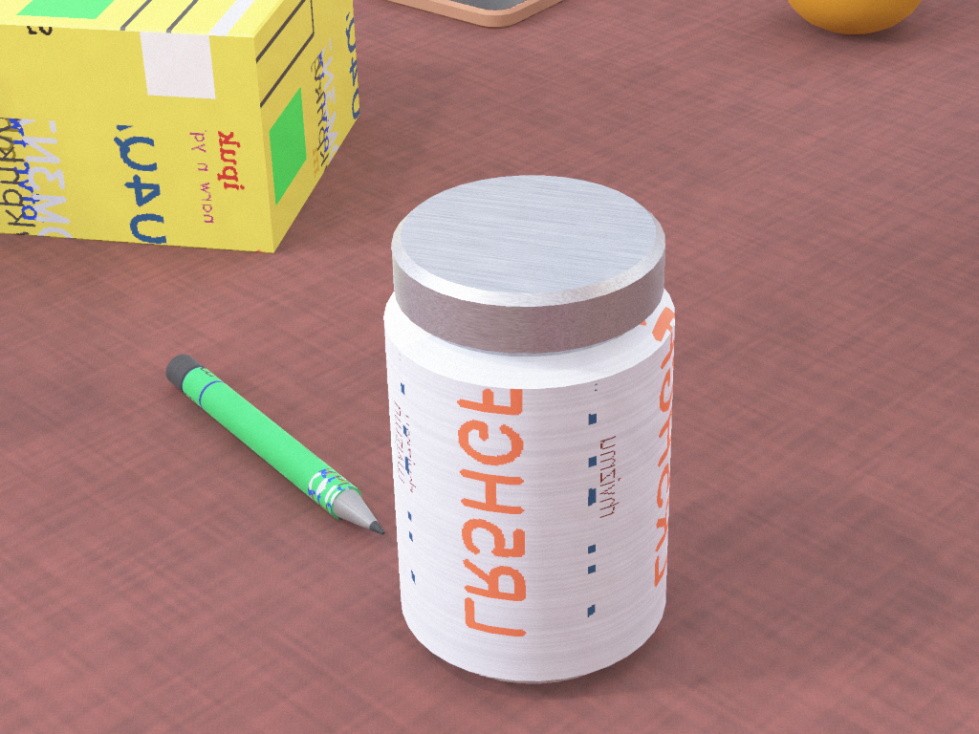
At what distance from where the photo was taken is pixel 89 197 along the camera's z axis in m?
0.62

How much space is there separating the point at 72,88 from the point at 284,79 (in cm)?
6.8

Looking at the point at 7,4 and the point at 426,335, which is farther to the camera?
the point at 7,4

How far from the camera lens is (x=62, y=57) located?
59.7cm

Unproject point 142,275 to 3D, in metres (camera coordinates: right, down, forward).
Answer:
(-0.112, -0.030, 0.610)

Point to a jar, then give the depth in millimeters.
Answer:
(531, 425), 392 millimeters

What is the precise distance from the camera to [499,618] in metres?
0.42

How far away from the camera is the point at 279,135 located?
0.61m

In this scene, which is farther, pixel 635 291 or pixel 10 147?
pixel 10 147

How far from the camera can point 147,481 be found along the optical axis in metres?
0.51

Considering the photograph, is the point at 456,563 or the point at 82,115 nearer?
the point at 456,563

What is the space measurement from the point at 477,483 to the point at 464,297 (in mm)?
43

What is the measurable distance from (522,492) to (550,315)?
0.139 feet

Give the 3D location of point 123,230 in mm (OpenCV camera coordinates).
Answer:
(-122, -45, 627)

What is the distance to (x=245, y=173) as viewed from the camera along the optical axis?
1.989ft

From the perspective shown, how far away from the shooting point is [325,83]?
66.4 centimetres

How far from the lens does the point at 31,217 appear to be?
63.1 centimetres

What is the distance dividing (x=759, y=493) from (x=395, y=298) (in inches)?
5.24
